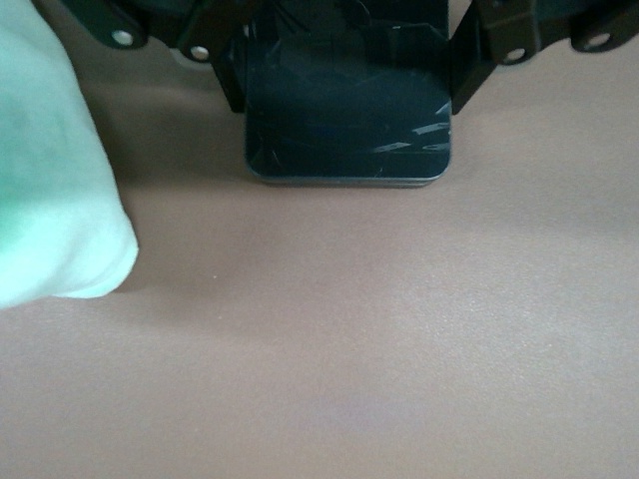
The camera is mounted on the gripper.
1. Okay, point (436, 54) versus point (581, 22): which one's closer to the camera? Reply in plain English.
Point (581, 22) sits closer.
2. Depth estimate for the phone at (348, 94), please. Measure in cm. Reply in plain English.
About 13.3 cm from the camera.
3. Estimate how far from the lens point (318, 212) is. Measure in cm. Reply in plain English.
That's 15.3 cm.
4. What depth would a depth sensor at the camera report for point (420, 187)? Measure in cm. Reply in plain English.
I'd estimate 15.0 cm.
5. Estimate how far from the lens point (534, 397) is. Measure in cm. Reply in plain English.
15.0 cm from the camera.
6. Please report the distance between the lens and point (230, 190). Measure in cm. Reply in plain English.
15.4 cm.
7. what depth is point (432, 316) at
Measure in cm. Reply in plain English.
About 15.2 cm.
